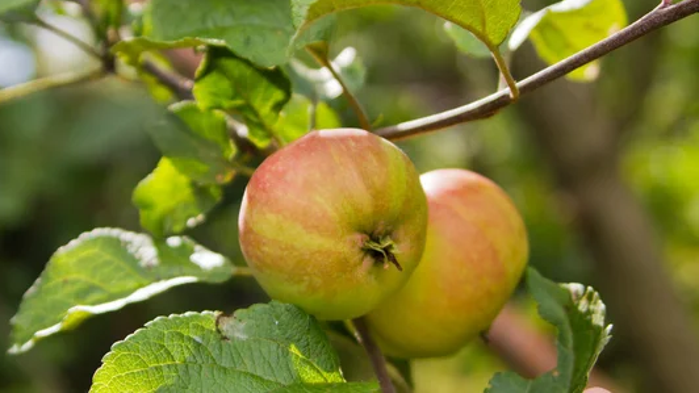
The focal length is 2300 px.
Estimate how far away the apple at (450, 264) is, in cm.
76.1
